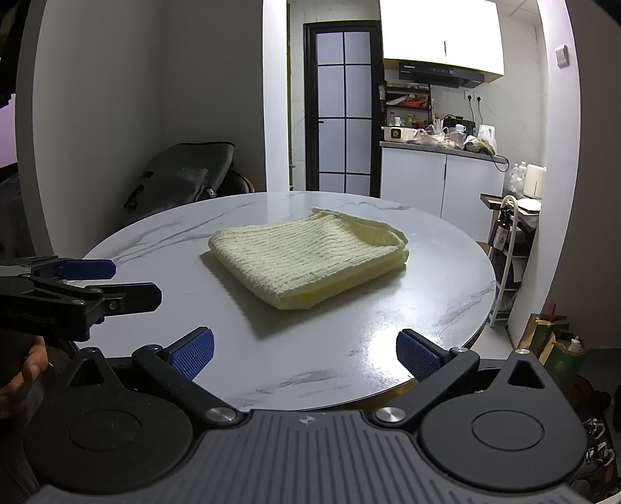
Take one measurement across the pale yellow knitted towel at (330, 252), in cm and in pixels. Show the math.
True size ≈ 17.3 cm
Edges: (234, 276), (404, 235)
Size in the image = √((404 − 234)² + (276 − 235)²) = 175 px
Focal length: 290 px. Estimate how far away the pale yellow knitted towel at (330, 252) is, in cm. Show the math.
Distance = focal length × true size / size in the image = 290 × 17.3 / 175 = 28.7 cm
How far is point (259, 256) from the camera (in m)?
0.284
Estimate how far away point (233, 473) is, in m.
0.039
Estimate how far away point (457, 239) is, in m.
0.370
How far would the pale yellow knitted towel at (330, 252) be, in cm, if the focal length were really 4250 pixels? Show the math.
Distance = focal length × true size / size in the image = 4250 × 17.3 / 175 = 420.1 cm
